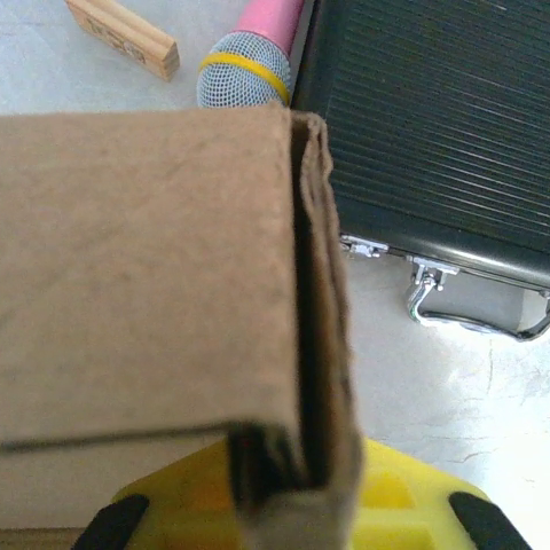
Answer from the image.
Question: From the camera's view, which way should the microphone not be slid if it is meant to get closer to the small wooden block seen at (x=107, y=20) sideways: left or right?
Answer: Right.

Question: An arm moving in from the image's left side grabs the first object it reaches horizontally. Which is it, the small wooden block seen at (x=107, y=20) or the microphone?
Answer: The small wooden block.

